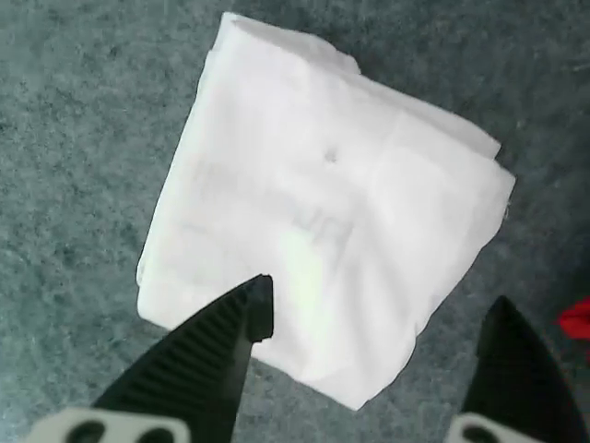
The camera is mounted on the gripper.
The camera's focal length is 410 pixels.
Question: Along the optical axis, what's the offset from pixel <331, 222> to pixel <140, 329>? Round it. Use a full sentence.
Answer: Pixel <140, 329> is farther from the camera than pixel <331, 222> by 4 centimetres.

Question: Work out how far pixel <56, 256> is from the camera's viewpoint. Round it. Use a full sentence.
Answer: Relative to the camera, pixel <56, 256> sits at a depth of 24 centimetres.

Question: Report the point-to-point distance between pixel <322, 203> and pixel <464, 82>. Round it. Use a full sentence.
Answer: A string stretched from pixel <322, 203> to pixel <464, 82> would measure 9 centimetres.

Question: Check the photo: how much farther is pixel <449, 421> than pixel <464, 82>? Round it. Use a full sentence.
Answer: Pixel <449, 421> sits deeper in the scene than pixel <464, 82>, by 5 centimetres.

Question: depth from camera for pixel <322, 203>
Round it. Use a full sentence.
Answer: The depth of pixel <322, 203> is 21 centimetres.

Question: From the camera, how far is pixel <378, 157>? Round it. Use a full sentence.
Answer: By my estimate, pixel <378, 157> is 20 centimetres from the camera.

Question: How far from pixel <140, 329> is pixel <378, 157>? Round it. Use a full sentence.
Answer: The real-world distance between pixel <378, 157> and pixel <140, 329> is approximately 17 centimetres.

